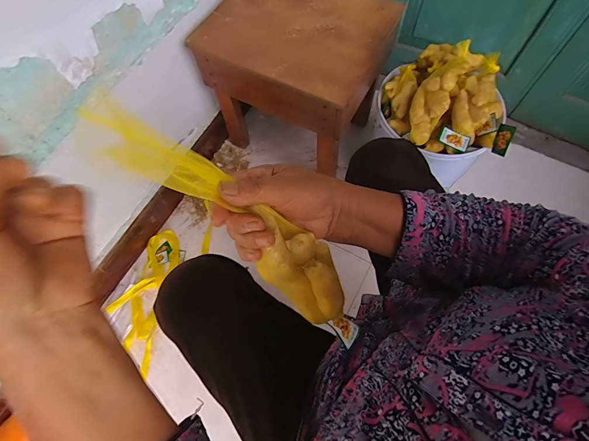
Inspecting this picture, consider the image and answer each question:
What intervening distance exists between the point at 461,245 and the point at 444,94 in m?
0.484

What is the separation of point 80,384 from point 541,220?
0.391m

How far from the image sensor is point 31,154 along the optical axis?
0.583 metres

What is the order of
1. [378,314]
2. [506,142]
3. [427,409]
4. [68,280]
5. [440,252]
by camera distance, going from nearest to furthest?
[68,280] → [427,409] → [440,252] → [378,314] → [506,142]

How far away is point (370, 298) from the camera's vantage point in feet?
1.369

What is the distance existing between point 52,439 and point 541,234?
1.310 feet

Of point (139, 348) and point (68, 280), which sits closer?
point (68, 280)

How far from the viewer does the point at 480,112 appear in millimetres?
668

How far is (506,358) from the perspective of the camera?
217 mm

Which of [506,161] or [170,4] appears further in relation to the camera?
[506,161]

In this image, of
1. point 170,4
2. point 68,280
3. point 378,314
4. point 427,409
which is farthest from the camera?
point 170,4

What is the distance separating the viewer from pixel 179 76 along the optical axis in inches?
33.22

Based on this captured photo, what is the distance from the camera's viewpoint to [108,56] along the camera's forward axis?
0.646 metres

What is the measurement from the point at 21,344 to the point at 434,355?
26.5 cm

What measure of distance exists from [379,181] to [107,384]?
434mm

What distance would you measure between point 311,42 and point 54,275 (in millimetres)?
719

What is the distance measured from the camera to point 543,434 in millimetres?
177

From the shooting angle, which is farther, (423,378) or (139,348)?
(139,348)

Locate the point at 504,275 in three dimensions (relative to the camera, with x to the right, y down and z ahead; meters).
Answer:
(0.203, 0.053, 0.321)

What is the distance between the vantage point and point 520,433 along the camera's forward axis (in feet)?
0.603

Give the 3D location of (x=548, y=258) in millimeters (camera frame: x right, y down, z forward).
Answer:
(223, 34, 291)

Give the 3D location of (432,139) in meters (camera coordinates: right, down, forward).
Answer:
(0.305, -0.180, 0.735)

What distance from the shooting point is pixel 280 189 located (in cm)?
27.2
